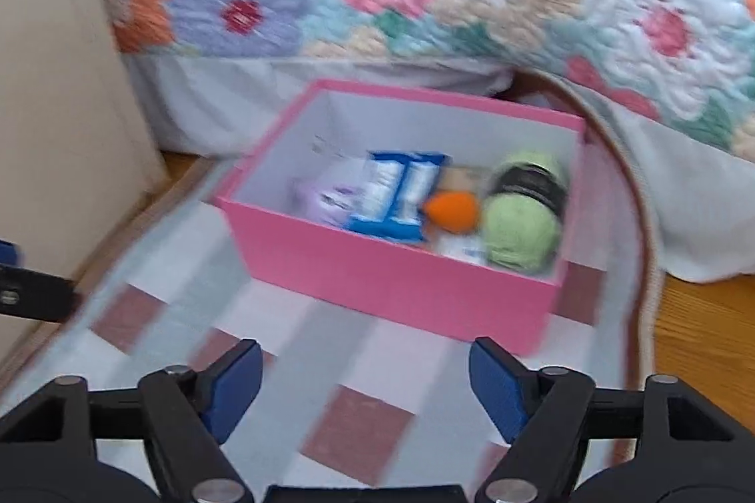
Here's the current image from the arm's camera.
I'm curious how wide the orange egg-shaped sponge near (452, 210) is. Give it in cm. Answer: 5.0 cm
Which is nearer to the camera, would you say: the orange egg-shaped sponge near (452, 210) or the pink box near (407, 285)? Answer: the pink box
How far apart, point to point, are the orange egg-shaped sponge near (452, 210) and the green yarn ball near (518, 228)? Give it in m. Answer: 0.067 m
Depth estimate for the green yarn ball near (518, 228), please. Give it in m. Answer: 0.418 m
